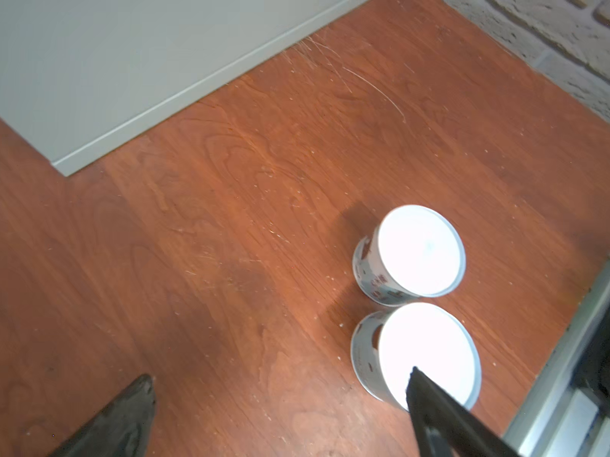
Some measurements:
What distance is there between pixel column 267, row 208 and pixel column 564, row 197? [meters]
0.376 meters
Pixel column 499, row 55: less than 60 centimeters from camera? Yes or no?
Yes
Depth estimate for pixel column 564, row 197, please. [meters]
0.358 meters
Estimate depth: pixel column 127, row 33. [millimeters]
217 millimeters
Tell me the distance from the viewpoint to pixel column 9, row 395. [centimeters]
18.2 centimeters
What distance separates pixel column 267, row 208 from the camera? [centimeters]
28.2 centimeters
